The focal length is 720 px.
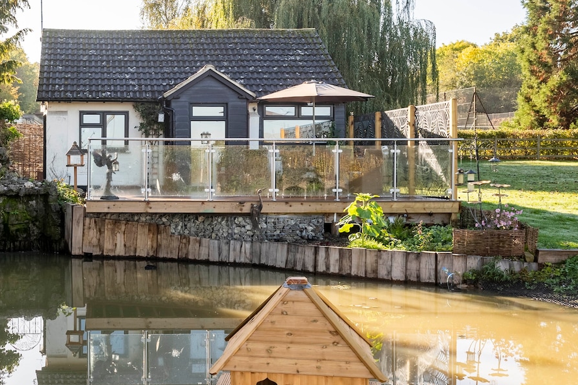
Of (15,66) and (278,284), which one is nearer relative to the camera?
(278,284)

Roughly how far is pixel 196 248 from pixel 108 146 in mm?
2705

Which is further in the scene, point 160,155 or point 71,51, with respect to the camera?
point 71,51

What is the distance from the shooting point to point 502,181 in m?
21.9

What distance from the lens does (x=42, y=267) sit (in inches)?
562

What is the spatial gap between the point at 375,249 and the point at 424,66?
1347cm

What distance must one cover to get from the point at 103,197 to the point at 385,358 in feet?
26.0

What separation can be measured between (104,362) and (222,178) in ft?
21.3

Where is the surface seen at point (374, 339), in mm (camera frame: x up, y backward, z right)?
(-1822, -8943, 1056)

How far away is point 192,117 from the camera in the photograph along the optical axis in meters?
18.5

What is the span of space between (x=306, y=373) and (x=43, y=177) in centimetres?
1536

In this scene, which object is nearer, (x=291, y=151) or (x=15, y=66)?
(x=291, y=151)

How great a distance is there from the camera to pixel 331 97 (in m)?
15.7

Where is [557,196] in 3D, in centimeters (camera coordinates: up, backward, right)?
(-11, -1885, 695)

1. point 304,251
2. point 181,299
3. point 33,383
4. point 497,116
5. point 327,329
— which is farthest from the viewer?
point 497,116

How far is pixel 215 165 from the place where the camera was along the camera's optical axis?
1426 centimetres

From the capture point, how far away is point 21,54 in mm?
70380

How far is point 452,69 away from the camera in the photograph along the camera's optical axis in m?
63.4

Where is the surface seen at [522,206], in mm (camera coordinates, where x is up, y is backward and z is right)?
(-328, -17160, 5506)

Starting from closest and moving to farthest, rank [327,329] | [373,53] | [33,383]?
[327,329]
[33,383]
[373,53]

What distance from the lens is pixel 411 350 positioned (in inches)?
336

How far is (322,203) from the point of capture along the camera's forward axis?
1420 centimetres

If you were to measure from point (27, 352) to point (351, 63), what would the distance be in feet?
56.6
